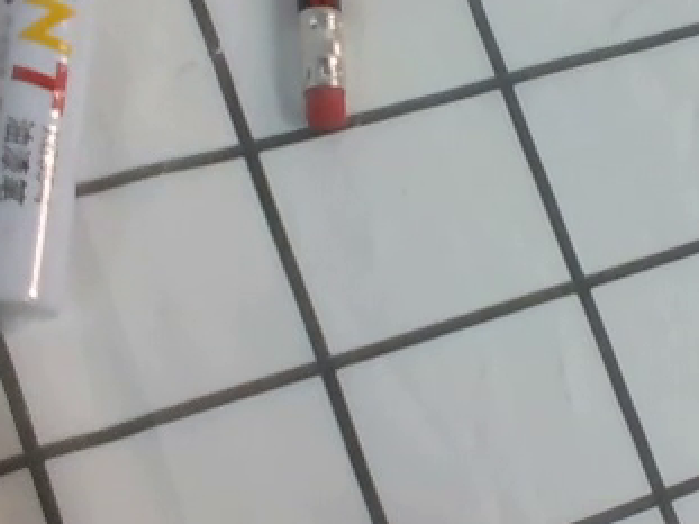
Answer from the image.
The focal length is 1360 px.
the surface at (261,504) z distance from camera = 217 mm.
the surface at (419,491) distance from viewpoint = 222 mm.
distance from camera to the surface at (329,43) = 233 mm.
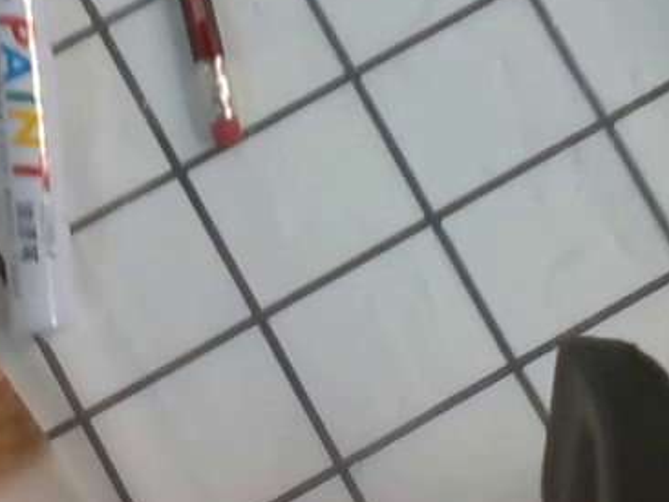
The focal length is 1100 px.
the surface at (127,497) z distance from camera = 256 mm.
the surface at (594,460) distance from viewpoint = 84 mm.
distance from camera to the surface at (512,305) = 268 mm.
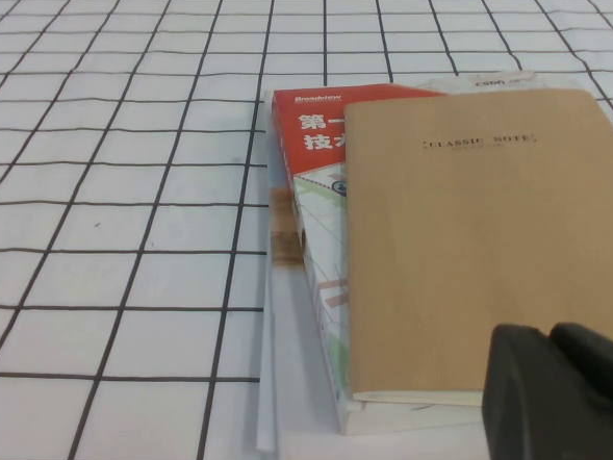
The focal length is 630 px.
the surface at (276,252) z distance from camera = 311 mm.
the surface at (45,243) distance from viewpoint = 333 mm.
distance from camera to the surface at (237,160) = 388 mm.
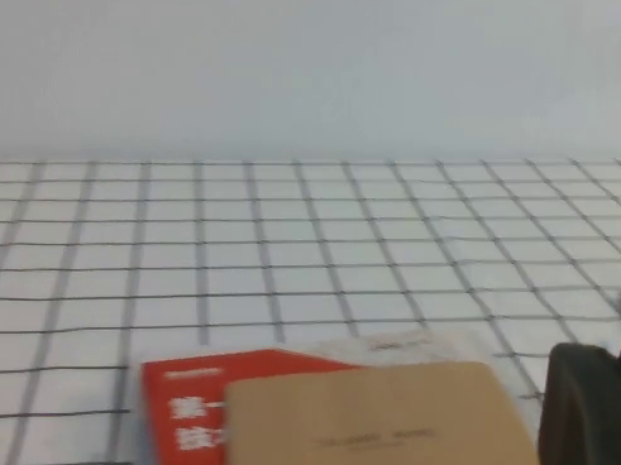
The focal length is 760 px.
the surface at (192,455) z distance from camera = 358 mm.
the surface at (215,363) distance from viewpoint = 421 mm.
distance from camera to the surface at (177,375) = 410 mm.
